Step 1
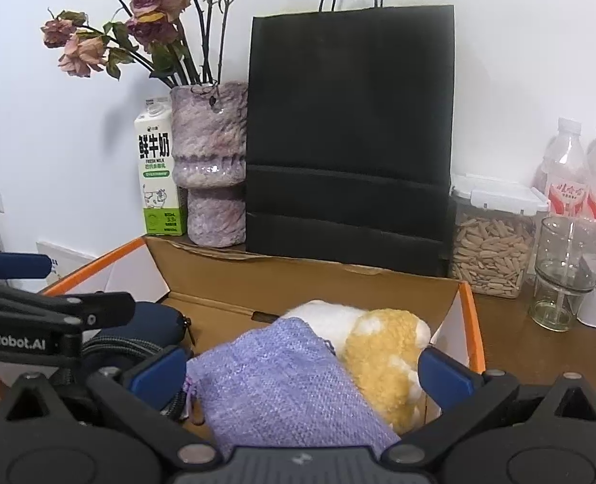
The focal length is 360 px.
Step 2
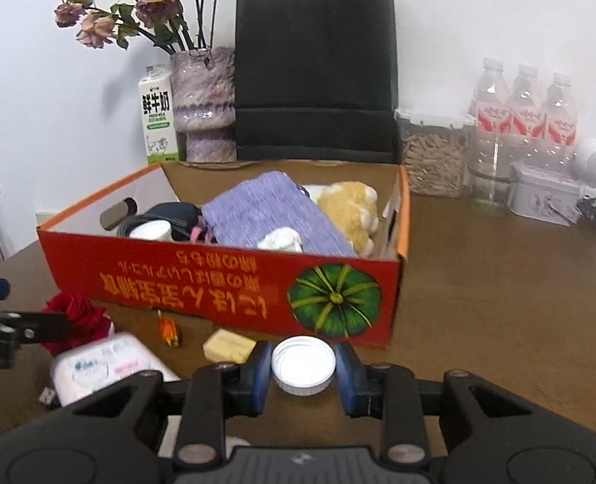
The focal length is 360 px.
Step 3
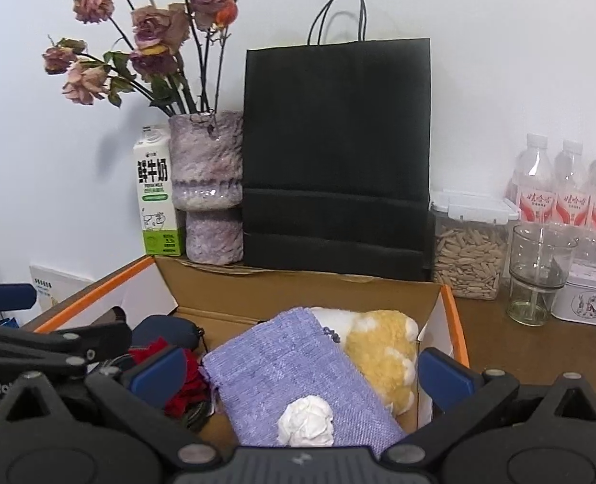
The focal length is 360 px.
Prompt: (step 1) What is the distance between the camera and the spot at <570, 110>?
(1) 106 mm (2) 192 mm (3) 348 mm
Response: 3

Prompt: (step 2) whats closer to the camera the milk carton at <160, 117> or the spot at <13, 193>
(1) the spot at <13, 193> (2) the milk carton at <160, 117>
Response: 2

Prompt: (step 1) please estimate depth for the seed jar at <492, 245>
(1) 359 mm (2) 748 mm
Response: 1

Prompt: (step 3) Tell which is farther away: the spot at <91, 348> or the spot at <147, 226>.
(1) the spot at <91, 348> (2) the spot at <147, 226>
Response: 2

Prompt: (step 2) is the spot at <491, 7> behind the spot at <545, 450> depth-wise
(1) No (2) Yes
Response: 2

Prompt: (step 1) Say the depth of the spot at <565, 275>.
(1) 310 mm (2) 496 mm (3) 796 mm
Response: 1

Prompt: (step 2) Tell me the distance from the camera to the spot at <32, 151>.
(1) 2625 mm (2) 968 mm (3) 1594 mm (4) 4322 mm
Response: 2

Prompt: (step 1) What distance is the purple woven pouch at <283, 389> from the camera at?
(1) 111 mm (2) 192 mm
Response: 2

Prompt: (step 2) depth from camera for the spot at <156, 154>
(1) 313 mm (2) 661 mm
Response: 2

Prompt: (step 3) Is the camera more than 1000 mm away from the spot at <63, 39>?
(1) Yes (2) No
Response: 2

